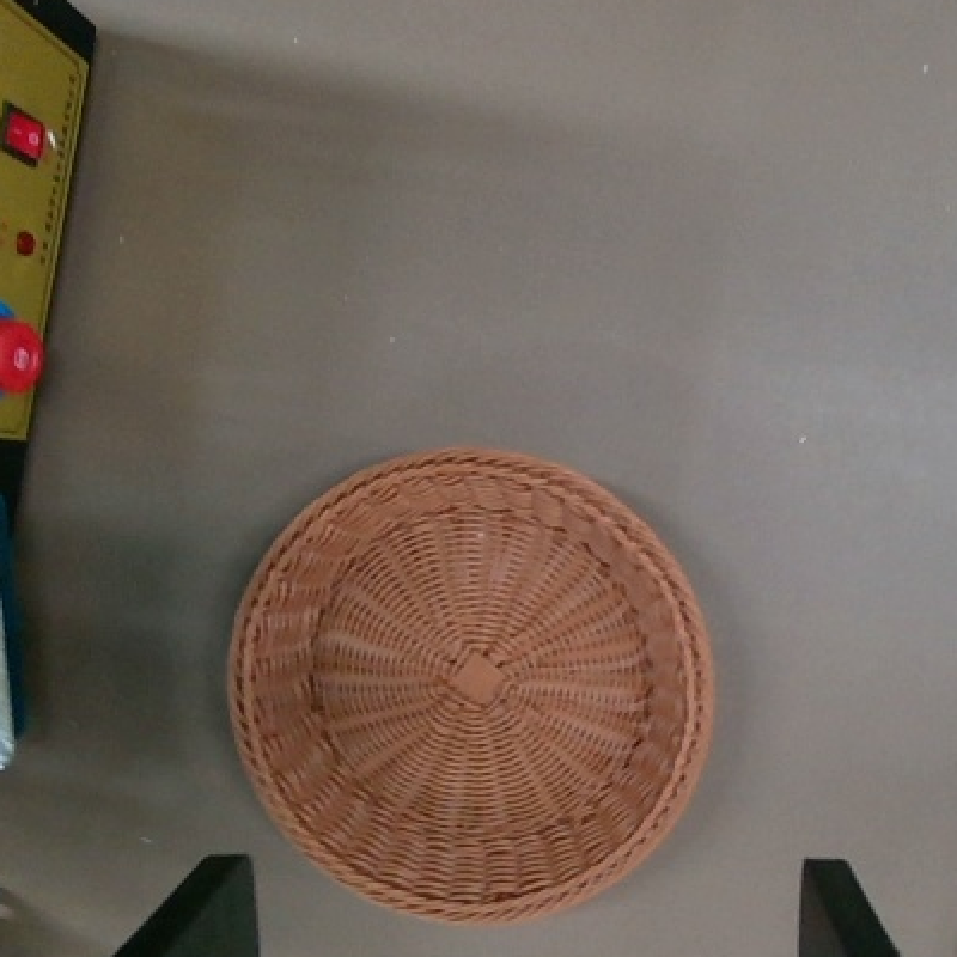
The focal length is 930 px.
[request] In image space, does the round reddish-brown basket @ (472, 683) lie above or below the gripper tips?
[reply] Above.
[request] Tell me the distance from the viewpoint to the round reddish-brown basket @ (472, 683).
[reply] 23.4 in.
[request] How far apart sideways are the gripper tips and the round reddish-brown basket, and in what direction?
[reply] Left 2.8 in.
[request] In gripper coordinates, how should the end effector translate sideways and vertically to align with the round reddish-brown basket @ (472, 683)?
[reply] Left 2.8 in, then down 3.5 in.
